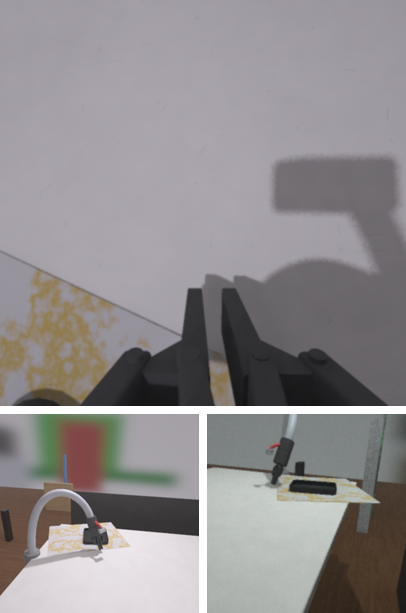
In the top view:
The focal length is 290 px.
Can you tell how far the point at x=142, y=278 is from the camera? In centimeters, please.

14.8

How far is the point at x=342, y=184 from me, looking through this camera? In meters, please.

0.147

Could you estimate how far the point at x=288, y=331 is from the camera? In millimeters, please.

136

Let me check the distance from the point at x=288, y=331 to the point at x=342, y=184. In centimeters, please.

7.5

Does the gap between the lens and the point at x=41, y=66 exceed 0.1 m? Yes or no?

yes

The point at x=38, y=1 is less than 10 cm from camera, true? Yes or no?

no

